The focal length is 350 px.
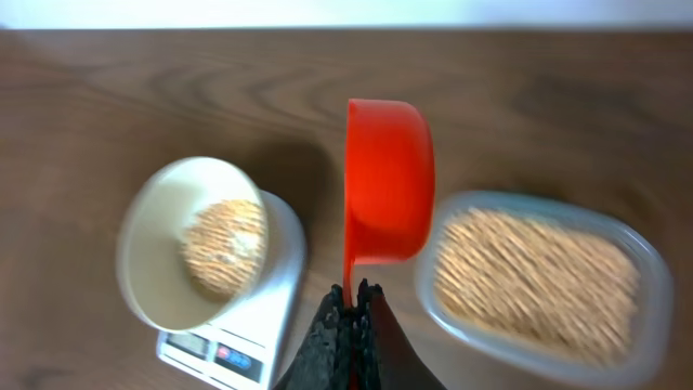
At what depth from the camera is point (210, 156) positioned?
48.7cm

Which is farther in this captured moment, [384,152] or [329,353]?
[384,152]

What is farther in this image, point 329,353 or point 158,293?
point 158,293

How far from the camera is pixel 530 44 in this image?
1.249 ft

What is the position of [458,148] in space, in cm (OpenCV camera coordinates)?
(12.4, -4.8, 37.8)

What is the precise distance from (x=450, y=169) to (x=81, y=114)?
626 mm

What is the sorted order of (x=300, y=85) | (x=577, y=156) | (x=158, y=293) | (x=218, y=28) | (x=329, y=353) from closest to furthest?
(x=329, y=353)
(x=577, y=156)
(x=158, y=293)
(x=300, y=85)
(x=218, y=28)

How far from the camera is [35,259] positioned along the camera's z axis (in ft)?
1.807

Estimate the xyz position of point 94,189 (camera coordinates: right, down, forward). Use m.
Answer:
(-0.390, -0.006, 0.547)

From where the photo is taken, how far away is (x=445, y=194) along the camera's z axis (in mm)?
370

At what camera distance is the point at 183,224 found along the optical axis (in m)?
0.409

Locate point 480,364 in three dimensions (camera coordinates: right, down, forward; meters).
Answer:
(0.126, 0.158, 0.321)

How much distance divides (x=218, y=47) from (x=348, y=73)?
0.748ft

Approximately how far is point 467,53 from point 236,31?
1.120ft

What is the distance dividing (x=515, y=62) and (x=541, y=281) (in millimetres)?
238

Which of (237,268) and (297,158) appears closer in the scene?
(237,268)

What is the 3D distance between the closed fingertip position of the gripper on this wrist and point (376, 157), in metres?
0.046

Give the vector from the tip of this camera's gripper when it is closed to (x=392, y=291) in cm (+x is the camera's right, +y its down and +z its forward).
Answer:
(5.1, 6.7, 26.7)

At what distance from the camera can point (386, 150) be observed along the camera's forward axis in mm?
98

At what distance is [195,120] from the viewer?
0.513 meters

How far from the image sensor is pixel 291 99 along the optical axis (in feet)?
1.526

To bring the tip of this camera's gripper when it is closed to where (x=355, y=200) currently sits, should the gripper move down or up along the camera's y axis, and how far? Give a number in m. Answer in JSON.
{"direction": "up", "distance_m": 0.033}

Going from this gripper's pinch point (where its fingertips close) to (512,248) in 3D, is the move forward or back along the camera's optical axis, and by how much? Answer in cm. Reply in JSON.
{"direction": "forward", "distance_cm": 19.4}

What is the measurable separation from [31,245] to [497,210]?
69.1 cm

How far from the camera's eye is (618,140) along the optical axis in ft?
1.084

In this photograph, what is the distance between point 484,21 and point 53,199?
27.25 inches

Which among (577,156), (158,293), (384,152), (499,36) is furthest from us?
(499,36)
